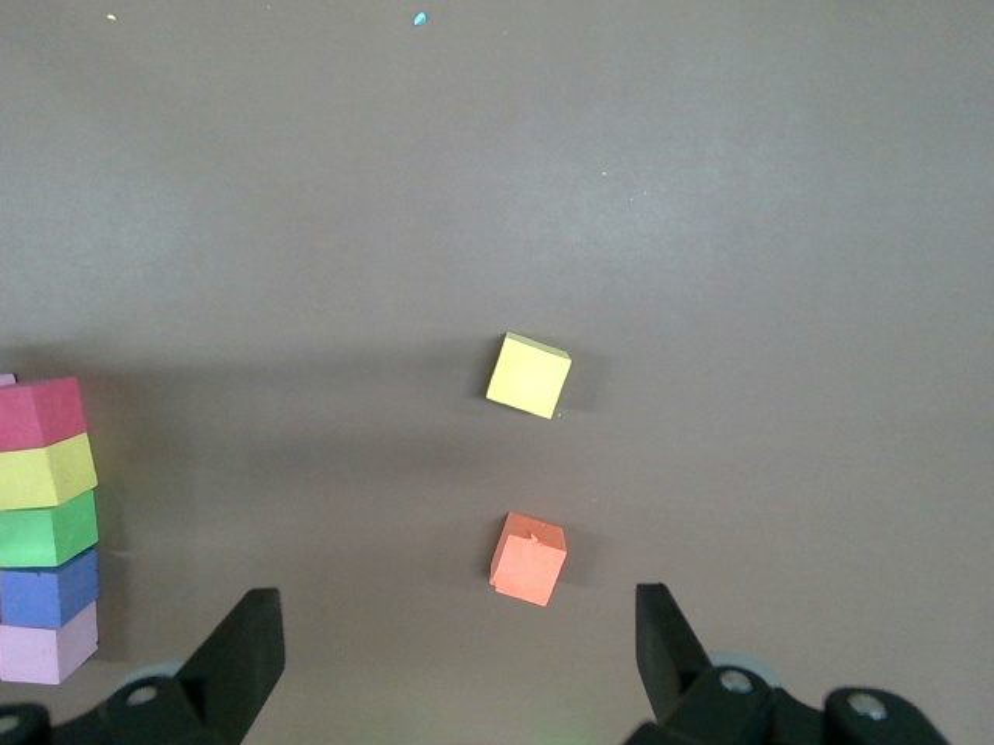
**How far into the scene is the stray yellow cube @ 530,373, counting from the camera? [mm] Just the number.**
545

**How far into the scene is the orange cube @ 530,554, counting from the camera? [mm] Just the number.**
574

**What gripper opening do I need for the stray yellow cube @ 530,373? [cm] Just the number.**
6.0

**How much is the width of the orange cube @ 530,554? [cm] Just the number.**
6.3

